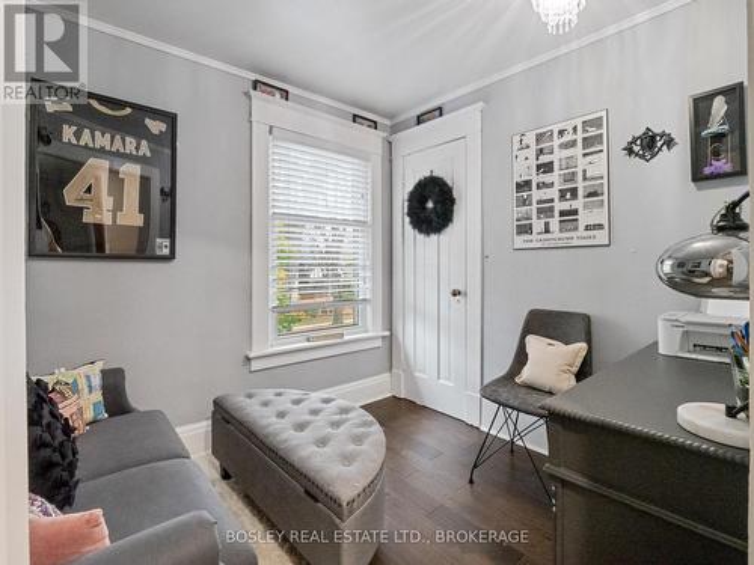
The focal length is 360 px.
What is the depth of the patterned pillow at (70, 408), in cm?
165.4
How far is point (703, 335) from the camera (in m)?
1.48
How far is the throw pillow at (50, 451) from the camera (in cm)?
98.0
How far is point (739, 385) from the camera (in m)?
0.84
